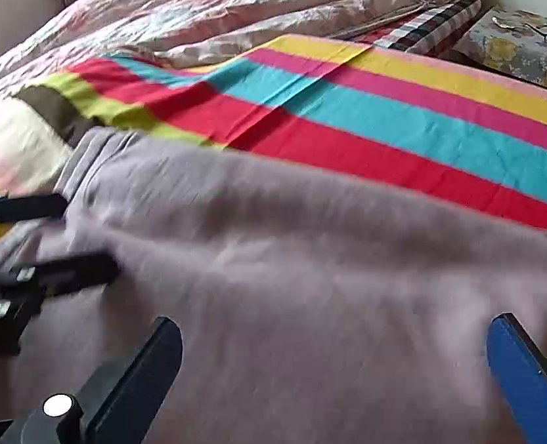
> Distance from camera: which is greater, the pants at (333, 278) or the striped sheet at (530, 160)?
the striped sheet
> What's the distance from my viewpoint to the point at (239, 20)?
93.3 centimeters
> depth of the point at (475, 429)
11.9 centimeters
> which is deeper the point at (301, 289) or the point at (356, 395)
the point at (301, 289)
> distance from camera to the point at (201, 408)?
14.1 centimeters
